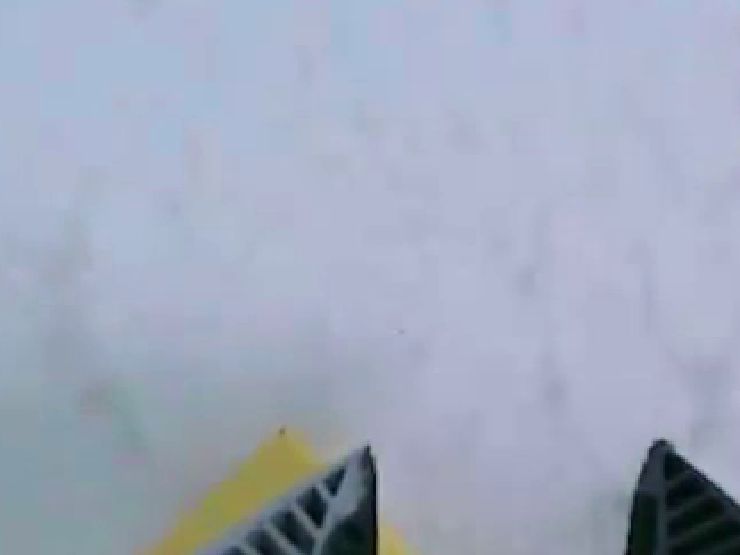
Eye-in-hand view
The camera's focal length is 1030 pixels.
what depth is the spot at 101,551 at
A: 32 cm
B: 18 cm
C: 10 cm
B

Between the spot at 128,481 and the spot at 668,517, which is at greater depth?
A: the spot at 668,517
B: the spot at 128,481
B

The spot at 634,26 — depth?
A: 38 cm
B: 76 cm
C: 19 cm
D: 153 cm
C

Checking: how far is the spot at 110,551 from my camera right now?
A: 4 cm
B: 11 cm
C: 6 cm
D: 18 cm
D

